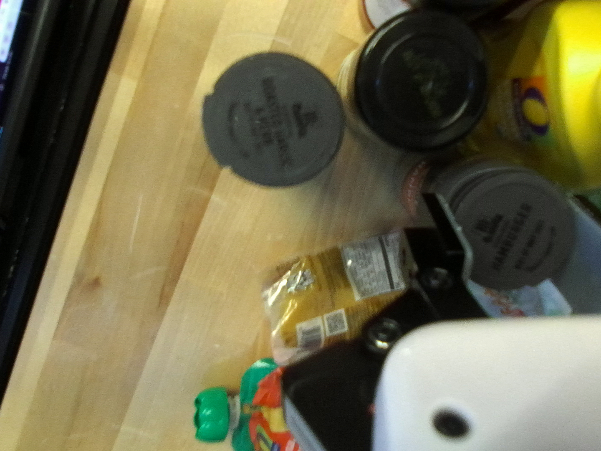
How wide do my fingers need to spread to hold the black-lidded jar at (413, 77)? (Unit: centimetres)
Just about 4.5 centimetres.
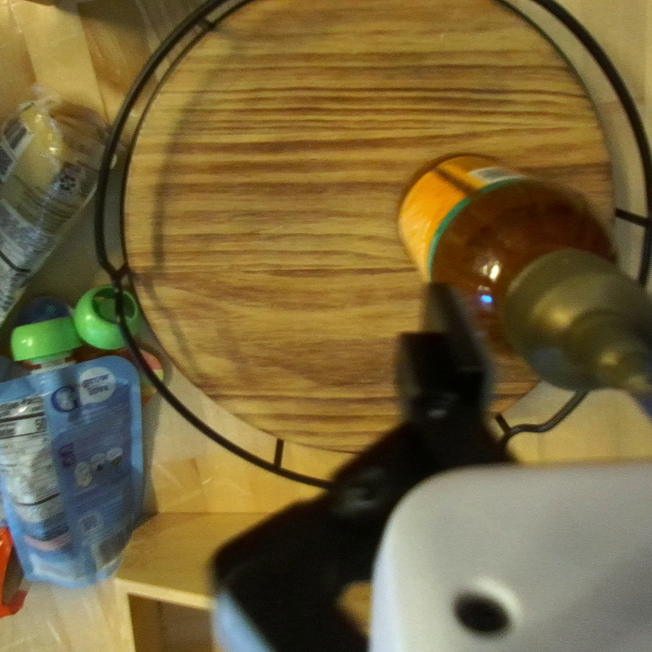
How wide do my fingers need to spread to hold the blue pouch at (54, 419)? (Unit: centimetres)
Just about 7.3 centimetres.
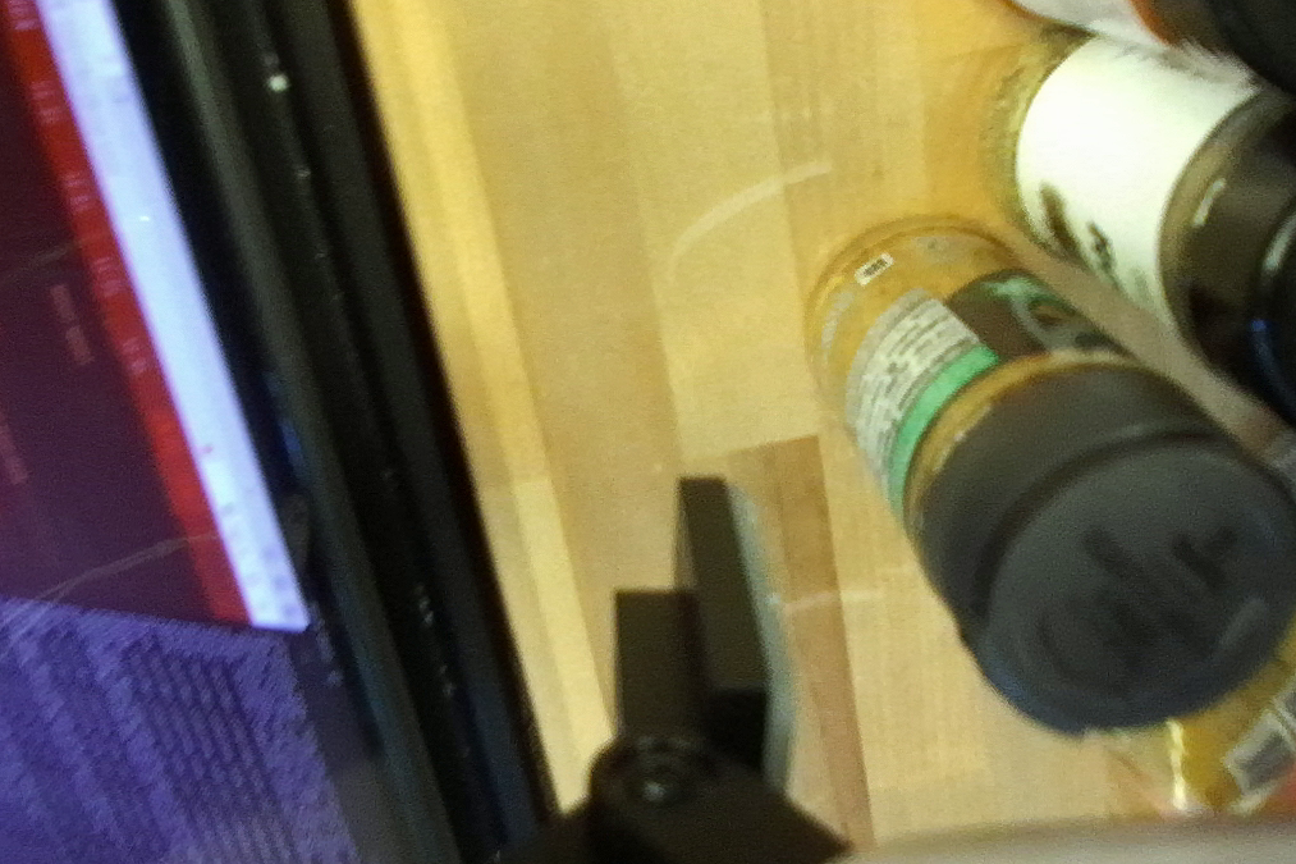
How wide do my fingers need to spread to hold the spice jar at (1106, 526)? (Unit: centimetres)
Just about 4.0 centimetres.
